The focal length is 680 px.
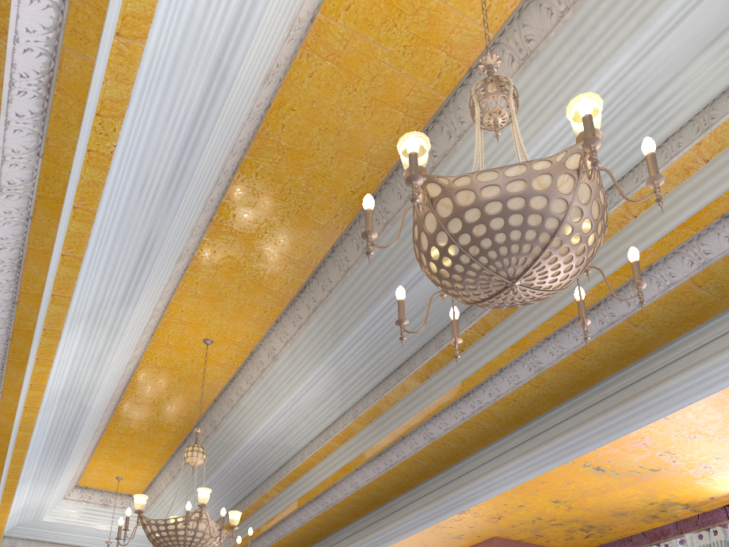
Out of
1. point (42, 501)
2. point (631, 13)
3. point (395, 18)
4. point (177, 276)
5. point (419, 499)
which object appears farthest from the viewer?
point (42, 501)

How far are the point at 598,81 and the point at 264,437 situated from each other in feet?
15.4

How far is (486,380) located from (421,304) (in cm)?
74

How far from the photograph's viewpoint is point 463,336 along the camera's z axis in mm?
4890

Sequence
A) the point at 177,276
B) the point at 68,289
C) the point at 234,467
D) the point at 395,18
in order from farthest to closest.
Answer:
the point at 234,467, the point at 177,276, the point at 68,289, the point at 395,18

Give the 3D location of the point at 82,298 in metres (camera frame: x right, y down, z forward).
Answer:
(-2.00, 0.18, 4.96)

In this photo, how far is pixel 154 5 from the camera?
3098 millimetres

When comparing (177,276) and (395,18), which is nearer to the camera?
(395,18)

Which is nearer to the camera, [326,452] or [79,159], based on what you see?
[79,159]

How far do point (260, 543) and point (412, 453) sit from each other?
3.36 metres

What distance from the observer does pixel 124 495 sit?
9.55 m

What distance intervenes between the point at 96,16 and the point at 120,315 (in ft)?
9.34

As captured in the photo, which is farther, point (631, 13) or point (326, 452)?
point (326, 452)

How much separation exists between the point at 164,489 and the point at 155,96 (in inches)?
259

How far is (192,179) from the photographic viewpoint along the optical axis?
169 inches

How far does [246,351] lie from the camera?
6577 millimetres

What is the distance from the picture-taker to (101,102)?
3.41 meters

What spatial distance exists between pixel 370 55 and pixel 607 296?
1930mm

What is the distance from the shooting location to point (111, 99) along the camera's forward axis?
3.41 m

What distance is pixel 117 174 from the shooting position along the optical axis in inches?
160

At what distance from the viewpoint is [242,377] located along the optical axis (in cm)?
678

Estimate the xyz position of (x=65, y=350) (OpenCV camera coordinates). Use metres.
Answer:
(-2.39, 0.60, 5.46)

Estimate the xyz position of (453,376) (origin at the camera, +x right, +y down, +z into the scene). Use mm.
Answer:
(665, 748, 5043)
